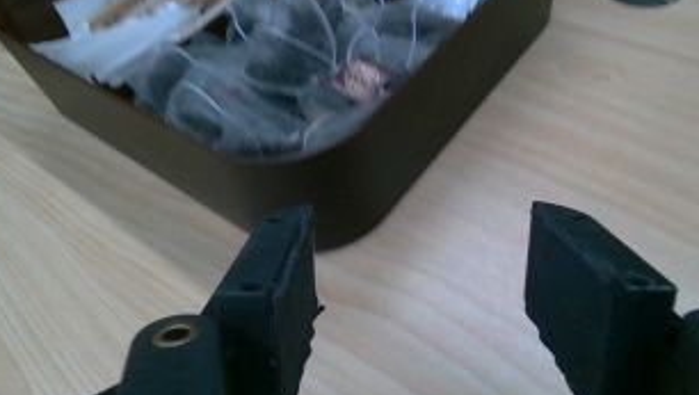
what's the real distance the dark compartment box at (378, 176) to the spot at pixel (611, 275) Looks like 14.0 centimeters.
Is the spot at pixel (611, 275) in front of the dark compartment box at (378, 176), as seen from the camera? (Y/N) Y
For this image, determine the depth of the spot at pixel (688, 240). Looks like 20.0 centimeters.
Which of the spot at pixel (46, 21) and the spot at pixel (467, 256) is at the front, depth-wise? The spot at pixel (467, 256).
